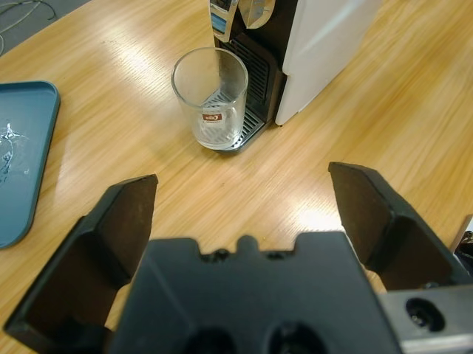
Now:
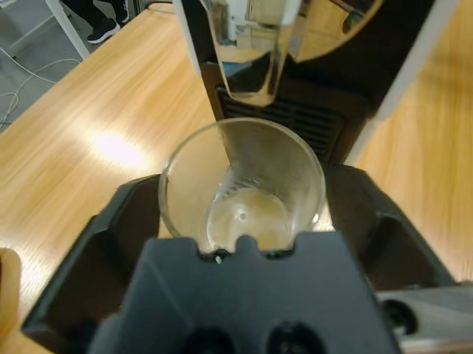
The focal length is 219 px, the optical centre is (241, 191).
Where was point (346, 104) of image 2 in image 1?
[268, 58]
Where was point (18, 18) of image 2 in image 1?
out of view
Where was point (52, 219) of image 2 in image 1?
[98, 86]
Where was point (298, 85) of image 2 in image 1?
[250, 41]
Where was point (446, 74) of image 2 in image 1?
[403, 78]
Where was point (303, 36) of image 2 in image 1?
[247, 18]
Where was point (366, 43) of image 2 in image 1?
[274, 30]
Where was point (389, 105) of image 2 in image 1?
[285, 64]
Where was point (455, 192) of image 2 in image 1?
[352, 151]
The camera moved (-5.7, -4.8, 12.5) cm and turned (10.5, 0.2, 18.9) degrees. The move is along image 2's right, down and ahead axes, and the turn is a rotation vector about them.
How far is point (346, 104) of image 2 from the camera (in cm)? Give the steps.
Same point in image 1: (268, 58)
Lens distortion: small
Corrected for the turn = (268, 58) rotated by (-10.5, -0.2, -18.9) degrees = (230, 106)
Parallax in x = 230 - 346 = -116 px
Pixels from centre = 230 - 241 = -11 px
Depth = (focal length × move right - pixels from centre × move ahead) / parallax = (219 × (-5.7) - (-11) × 12.5) / (-116) = (-1248.3 - (-137.5)) / (-116) = -1110.8 / (-116) = 9.6 cm
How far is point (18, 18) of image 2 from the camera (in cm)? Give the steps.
Same point in image 1: out of view, so can't triangulate
Depth ≈ 183.3 cm
